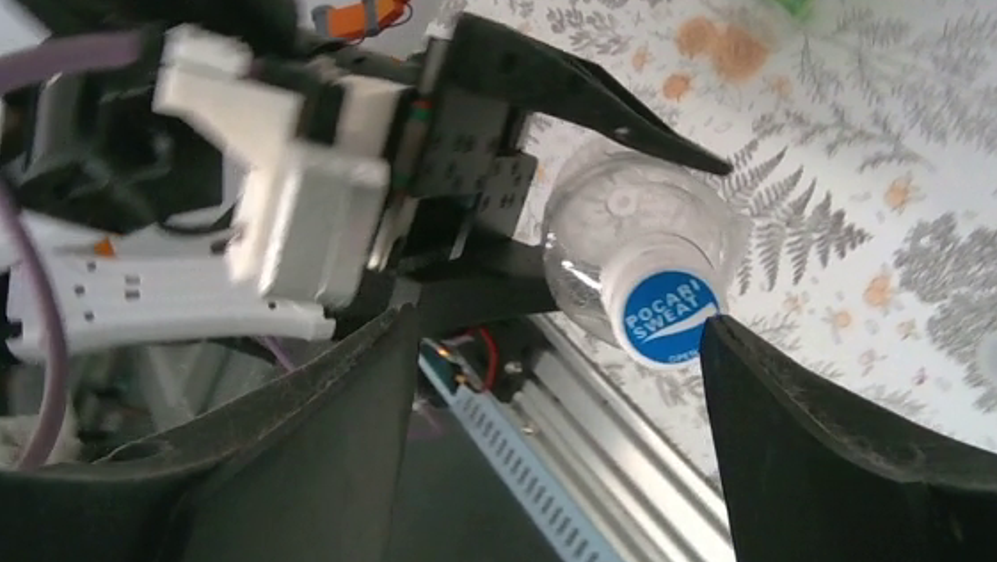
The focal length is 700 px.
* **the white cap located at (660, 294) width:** 2.8 centimetres
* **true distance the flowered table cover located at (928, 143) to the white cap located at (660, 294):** 30.6 centimetres
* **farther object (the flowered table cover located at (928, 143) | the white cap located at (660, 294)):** the flowered table cover
